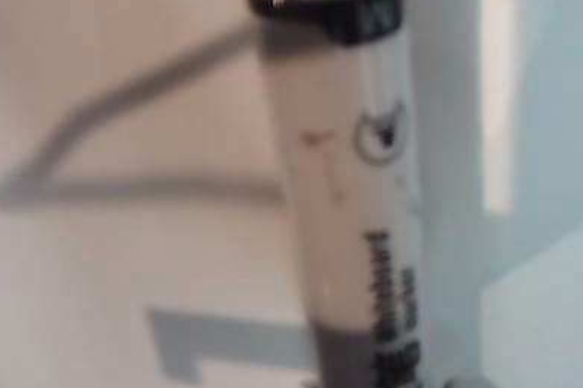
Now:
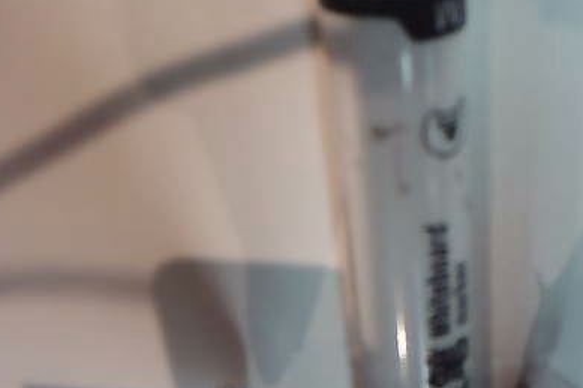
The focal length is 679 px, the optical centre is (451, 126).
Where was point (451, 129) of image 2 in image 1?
moved
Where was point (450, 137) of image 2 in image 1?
moved
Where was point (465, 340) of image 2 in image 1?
moved
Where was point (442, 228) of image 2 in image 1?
moved
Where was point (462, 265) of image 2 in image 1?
moved
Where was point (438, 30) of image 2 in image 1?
moved
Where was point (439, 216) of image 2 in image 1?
moved
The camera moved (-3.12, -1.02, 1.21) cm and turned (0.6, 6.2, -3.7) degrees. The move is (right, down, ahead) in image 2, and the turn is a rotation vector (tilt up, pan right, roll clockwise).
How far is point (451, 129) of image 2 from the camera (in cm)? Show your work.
In image 1: it moved, so can't triangulate
Depth by eye ≈ 7.7 cm
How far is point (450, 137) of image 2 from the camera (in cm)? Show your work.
In image 1: it moved, so can't triangulate
Depth by eye ≈ 7.7 cm
